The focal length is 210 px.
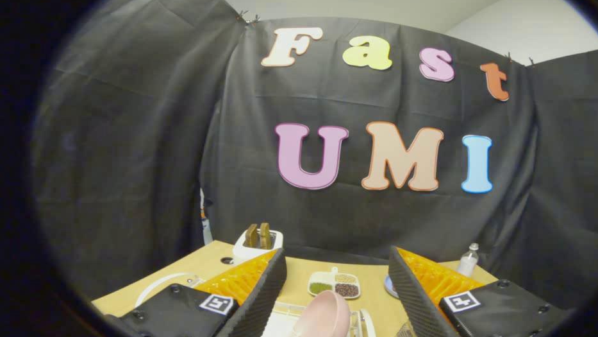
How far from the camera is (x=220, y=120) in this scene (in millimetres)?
1007

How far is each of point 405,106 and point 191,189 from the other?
3.782 ft

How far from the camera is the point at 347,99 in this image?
2.998 ft

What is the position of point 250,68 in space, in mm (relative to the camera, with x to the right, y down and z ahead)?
(-288, -604, 991)

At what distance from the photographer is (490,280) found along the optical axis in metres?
0.41

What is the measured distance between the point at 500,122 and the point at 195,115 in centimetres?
162.8

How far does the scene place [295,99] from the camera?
0.96 metres

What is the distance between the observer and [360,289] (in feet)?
1.74

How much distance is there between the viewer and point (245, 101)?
0.99 m

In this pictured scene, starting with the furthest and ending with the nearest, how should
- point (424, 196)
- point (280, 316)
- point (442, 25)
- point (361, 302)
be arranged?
point (442, 25) > point (424, 196) > point (361, 302) > point (280, 316)

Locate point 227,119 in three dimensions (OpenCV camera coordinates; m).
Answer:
(-0.372, -0.280, 0.999)

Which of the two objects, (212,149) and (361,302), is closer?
(361,302)

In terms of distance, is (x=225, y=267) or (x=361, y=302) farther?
(x=225, y=267)

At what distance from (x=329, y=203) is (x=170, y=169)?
2.510 feet

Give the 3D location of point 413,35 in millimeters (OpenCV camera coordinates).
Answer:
(622, -931, 874)

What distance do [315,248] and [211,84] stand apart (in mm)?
1084

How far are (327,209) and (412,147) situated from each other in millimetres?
511

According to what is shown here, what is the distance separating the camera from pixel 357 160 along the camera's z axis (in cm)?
90.2

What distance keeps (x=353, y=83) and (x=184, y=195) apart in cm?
102.7

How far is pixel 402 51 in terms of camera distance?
2.883ft

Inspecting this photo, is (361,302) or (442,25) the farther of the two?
(442,25)

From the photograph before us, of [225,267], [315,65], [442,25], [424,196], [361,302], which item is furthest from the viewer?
[442,25]

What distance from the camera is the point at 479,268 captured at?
52.6cm
